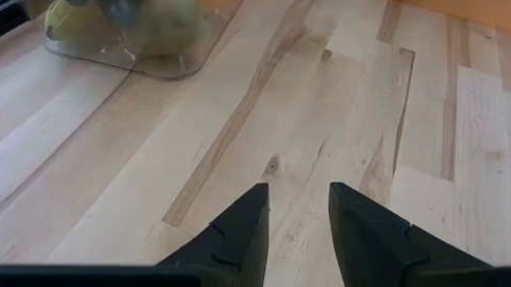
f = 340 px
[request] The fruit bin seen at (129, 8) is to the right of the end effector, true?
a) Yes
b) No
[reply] b
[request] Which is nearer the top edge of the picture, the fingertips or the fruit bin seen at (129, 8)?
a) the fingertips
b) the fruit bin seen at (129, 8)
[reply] b
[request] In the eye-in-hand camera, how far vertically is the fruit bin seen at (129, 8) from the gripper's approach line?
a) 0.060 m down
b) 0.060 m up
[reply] b
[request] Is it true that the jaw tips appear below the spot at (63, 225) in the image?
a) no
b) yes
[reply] a
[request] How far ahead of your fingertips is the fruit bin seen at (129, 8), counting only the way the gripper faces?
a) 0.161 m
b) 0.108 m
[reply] a
